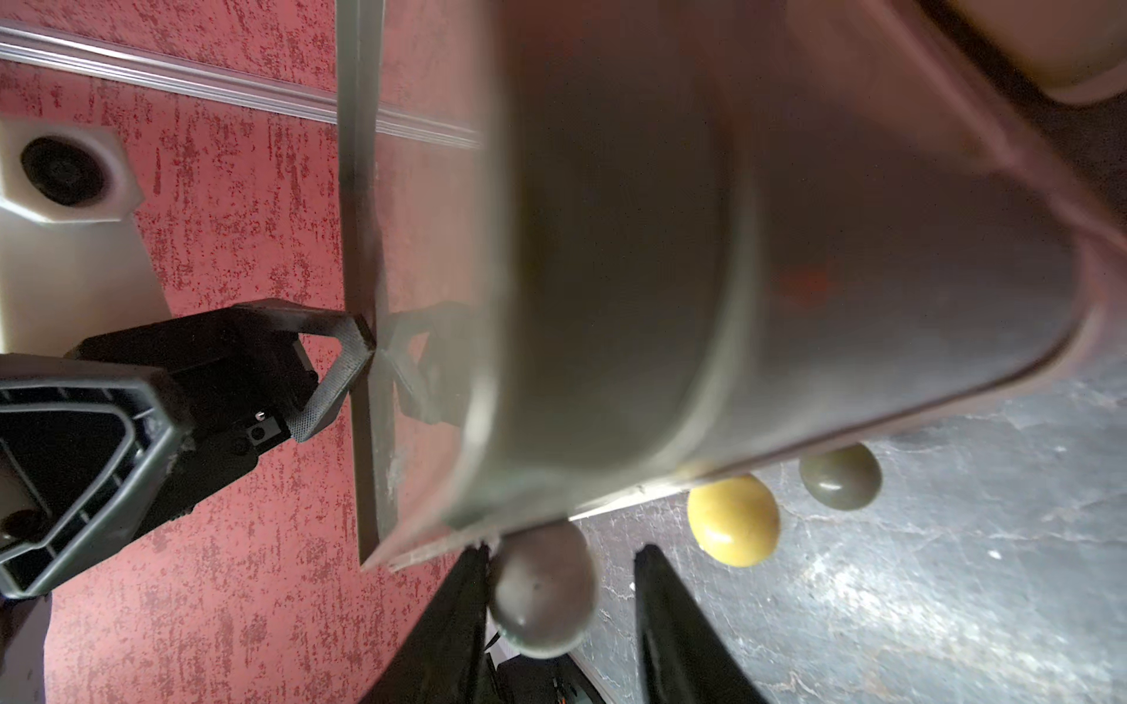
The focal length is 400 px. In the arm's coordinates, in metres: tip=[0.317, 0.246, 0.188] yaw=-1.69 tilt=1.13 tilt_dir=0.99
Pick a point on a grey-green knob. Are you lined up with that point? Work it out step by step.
Grey-green knob: pixel (543, 588)
Where the gripper would land if lowered vertically: (740, 511)
Gap right in the image ≈ 0.008 m (as if seen from straight overhead; perspective puts the point's pixel left of the landing spot)
Gap up in the image ≈ 0.003 m
Image right, in the arm's axes = (cos(yaw), sin(yaw)) = (cos(-1.69), sin(-1.69)) = (-0.119, -0.993)
Image up, in the arm's axes = (-sin(yaw), cos(yaw)) = (0.993, -0.119)
Move = gap right * image right + gap up * image up = 0.008 * (-0.119, -0.993) + 0.003 * (0.993, -0.119) = (0.002, -0.008) m
New position = tip + move = (0.317, 0.246) + (0.002, -0.008) = (0.319, 0.238) m
Length of the move = sqrt(0.002^2 + (-0.008)^2) = 0.008 m
Lined up (within 0.02 m)? 0.008 < 0.02, so yes
